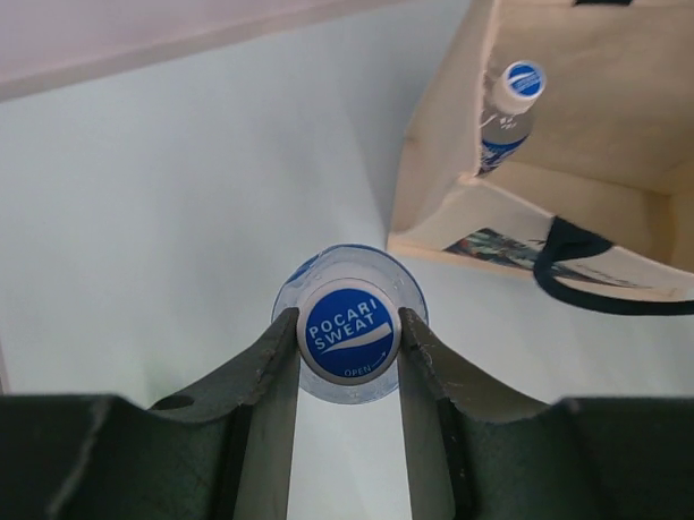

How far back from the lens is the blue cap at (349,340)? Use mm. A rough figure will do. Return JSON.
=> {"result_mm": 127}
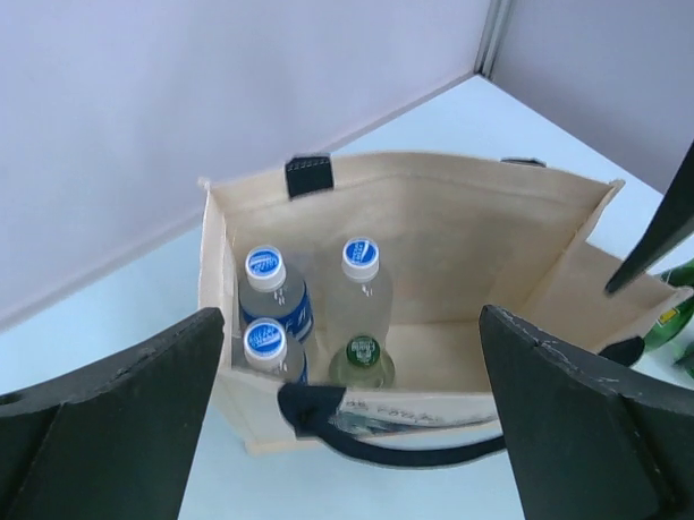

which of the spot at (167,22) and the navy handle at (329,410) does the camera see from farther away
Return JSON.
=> {"result": "spot at (167,22)"}
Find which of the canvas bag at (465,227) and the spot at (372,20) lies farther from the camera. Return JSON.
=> {"result": "spot at (372,20)"}
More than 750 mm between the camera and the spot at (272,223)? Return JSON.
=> {"result": false}
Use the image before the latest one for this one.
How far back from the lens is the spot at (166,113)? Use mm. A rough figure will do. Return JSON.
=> {"result_mm": 501}
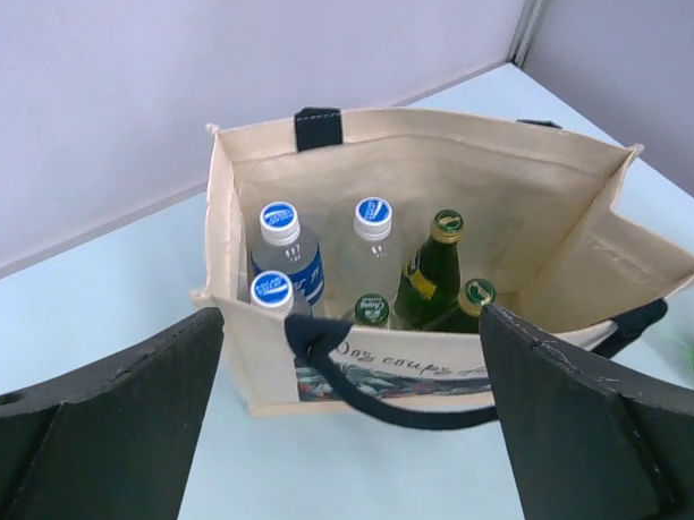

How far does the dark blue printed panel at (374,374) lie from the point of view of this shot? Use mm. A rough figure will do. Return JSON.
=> {"result_mm": 319}
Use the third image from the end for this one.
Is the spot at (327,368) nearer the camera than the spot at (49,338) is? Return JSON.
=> {"result": true}
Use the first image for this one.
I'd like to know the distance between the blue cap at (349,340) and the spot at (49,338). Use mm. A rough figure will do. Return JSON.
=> {"result_mm": 457}
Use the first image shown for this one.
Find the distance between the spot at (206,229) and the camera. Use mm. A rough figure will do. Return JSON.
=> {"result_mm": 484}
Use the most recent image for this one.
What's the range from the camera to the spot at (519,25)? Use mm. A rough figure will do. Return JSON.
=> {"result_mm": 784}
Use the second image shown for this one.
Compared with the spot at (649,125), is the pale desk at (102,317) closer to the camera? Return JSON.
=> {"result": true}
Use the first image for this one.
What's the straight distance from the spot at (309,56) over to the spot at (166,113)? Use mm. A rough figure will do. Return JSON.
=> {"result_mm": 177}
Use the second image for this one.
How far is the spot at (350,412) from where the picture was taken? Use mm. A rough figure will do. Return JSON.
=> {"result_mm": 277}
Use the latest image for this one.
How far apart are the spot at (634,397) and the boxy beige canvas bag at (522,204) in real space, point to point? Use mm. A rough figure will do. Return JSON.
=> {"result_mm": 351}
